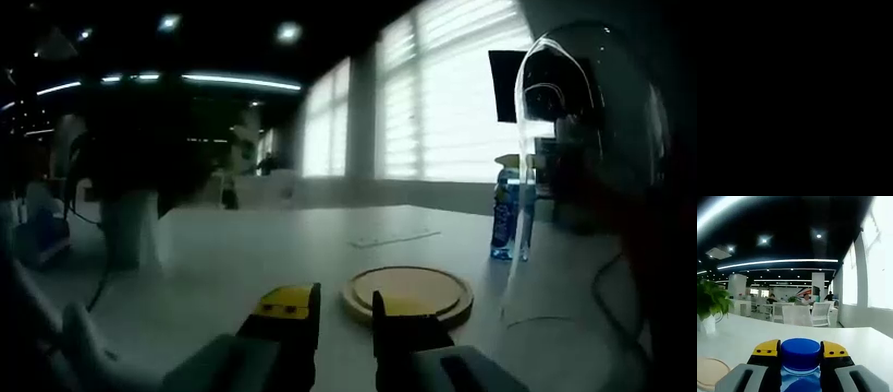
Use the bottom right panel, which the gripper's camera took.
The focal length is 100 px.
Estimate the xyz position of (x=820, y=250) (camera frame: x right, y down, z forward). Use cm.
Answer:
(88.4, -150.5, 338.0)

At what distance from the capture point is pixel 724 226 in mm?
1970

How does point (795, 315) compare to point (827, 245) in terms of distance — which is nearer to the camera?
point (795, 315)

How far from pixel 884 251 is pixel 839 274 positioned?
337.2 centimetres

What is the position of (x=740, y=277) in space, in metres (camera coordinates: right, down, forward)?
(-3.026, -0.855, 5.289)

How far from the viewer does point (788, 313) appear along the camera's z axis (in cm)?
135.8

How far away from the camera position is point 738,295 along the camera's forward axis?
508.4cm

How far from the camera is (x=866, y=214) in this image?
4.461 feet

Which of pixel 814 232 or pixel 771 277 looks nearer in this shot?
pixel 814 232

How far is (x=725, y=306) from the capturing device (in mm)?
504

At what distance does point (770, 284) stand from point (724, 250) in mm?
2850

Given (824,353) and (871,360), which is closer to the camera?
(824,353)

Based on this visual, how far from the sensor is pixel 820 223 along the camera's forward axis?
2.134 meters

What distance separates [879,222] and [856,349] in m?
1.919

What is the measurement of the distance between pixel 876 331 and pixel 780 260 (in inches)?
156.57

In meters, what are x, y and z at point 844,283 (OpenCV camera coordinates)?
(1.864, -0.391, 3.699)

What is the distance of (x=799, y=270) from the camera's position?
5.101 m

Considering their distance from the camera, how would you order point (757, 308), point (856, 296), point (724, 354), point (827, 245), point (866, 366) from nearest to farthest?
1. point (866, 366)
2. point (724, 354)
3. point (856, 296)
4. point (827, 245)
5. point (757, 308)

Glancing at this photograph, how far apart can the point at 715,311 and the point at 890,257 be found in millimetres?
1894

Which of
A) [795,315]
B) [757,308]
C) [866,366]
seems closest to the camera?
[866,366]

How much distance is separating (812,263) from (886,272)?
3.627 m

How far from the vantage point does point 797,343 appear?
0.096m

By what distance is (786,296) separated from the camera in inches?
203.38
